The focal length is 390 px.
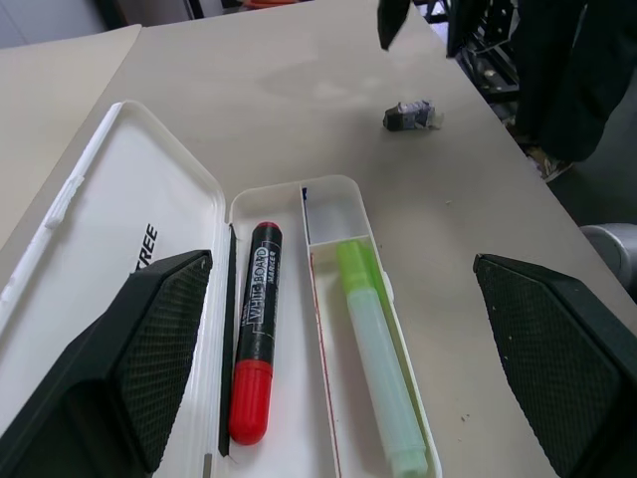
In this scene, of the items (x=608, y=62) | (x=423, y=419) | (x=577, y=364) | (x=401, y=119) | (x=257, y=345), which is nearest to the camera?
(x=577, y=364)

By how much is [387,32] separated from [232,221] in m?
0.201

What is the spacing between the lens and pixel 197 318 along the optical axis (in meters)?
0.094

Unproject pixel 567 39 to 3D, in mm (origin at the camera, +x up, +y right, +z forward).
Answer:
(489, 611, 946)

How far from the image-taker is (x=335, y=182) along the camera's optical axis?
26.4 centimetres

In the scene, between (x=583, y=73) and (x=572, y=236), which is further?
(x=583, y=73)

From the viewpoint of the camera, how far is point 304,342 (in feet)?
0.652

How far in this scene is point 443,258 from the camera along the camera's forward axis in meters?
0.226

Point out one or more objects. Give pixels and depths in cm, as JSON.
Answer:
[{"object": "slim marker", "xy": [254, 345], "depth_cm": 18.6}, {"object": "translucent highlighter-style marker", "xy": [378, 357], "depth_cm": 16.8}]

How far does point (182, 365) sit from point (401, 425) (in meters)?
0.100

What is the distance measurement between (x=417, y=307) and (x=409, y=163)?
124mm

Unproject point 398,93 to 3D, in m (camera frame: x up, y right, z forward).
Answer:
(0.135, 0.075, 0.361)

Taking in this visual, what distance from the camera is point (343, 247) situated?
215mm

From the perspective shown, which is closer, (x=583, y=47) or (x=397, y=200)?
(x=397, y=200)

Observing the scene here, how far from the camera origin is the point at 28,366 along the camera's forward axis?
11.5 centimetres

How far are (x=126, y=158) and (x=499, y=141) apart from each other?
255mm

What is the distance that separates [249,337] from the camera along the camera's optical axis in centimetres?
18.9

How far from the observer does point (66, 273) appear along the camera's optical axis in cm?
14.1
